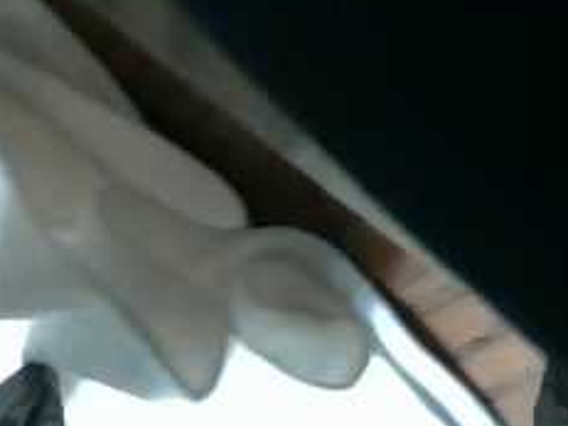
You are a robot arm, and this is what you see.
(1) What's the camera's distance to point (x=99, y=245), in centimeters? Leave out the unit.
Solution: 9.0
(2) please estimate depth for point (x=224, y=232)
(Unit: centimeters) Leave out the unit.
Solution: 9.9
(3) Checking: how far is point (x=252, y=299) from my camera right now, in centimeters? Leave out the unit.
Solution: 9.7
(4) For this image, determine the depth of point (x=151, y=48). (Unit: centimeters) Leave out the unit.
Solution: 9.7
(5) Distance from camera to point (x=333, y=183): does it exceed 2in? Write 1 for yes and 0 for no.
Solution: 1
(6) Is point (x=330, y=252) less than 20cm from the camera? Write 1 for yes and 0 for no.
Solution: 1
